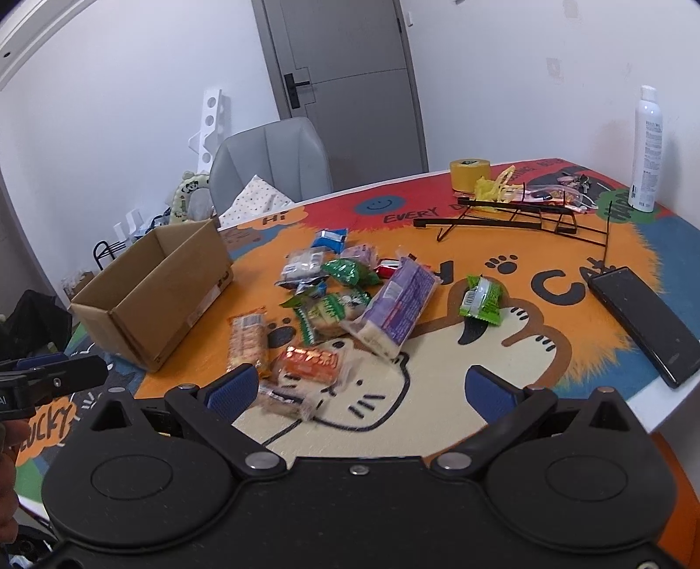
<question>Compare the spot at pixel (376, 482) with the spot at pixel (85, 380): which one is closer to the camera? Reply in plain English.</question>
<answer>Between the spot at pixel (376, 482) and the spot at pixel (85, 380), the one that comes first in depth is the spot at pixel (376, 482).</answer>
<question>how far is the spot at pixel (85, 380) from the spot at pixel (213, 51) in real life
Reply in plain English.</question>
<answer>Taking depth into account, the spot at pixel (213, 51) and the spot at pixel (85, 380) are 2.17 meters apart.</answer>
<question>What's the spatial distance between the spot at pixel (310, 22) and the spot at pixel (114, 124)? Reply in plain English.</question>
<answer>The real-world distance between the spot at pixel (310, 22) and the spot at pixel (114, 124) is approximately 1.47 meters.</answer>
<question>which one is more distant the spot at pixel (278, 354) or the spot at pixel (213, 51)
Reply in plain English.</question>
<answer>Between the spot at pixel (278, 354) and the spot at pixel (213, 51), the more distant from the lens is the spot at pixel (213, 51).</answer>
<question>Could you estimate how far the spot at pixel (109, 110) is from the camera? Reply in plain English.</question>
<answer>The spot at pixel (109, 110) lies at roughly 1.50 meters from the camera.</answer>
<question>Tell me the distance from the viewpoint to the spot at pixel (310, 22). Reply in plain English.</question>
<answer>In this image, the depth of the spot at pixel (310, 22) is roughly 1.49 meters.</answer>
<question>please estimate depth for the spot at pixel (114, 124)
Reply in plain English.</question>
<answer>The estimated depth of the spot at pixel (114, 124) from the camera is 1.57 meters.</answer>
